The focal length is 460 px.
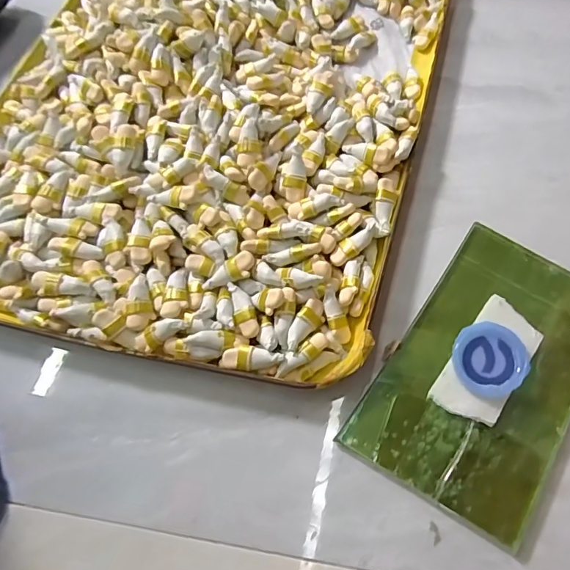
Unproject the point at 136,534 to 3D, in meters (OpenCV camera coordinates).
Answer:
(-0.048, 0.086, 0.168)

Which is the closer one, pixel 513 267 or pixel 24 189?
pixel 513 267

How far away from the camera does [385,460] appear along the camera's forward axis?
0.503ft

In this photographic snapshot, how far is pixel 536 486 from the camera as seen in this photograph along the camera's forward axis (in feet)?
0.460

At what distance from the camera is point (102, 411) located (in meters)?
0.189

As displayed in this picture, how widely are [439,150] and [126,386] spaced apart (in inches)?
6.65

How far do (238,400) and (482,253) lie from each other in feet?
0.371

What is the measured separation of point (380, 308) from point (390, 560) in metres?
0.090

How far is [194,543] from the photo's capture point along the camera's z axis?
0.532ft

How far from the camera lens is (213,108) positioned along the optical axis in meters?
0.207

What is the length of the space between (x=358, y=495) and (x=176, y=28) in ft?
0.739

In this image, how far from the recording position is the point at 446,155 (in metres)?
0.205

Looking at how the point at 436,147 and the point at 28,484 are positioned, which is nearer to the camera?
the point at 28,484

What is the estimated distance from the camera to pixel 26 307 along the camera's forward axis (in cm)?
20.3

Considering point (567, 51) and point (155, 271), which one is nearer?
point (155, 271)

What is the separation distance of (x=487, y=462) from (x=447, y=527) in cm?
2.6

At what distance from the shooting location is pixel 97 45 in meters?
0.239

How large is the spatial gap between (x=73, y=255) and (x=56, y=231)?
14mm

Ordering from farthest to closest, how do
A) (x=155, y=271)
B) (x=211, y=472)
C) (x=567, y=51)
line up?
(x=567, y=51) > (x=155, y=271) > (x=211, y=472)

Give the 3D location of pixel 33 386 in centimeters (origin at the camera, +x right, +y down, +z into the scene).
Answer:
(-9.3, 4.0, 19.9)

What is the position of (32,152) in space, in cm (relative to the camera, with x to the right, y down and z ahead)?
(-10.2, -5.5, 22.1)

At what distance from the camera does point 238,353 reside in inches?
6.70

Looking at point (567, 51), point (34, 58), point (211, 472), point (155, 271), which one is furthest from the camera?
point (34, 58)
